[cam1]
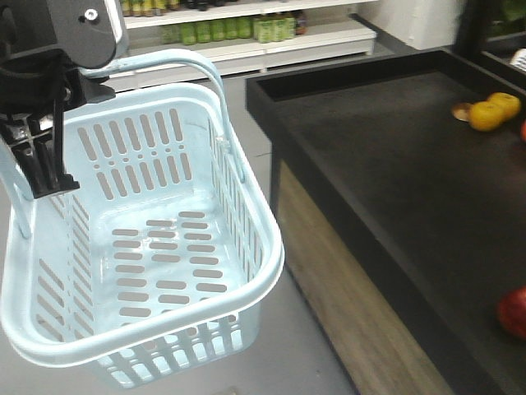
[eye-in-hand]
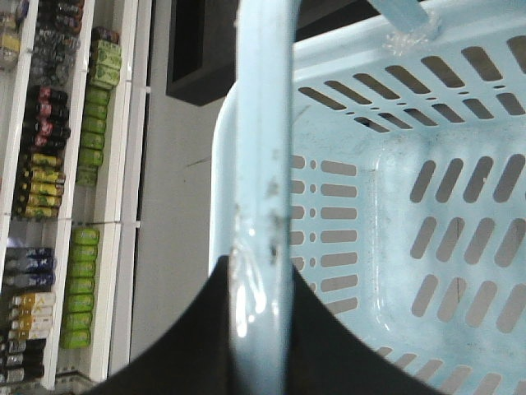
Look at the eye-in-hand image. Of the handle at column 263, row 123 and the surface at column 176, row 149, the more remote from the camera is the surface at column 176, row 149.
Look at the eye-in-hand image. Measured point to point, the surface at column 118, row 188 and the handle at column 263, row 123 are 2.41m apart.
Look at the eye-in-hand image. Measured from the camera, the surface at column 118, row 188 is 2.36m away.
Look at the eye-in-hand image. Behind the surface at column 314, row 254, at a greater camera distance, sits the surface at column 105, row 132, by 2.30m.
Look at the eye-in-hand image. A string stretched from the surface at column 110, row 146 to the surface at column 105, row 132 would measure 0.13m.
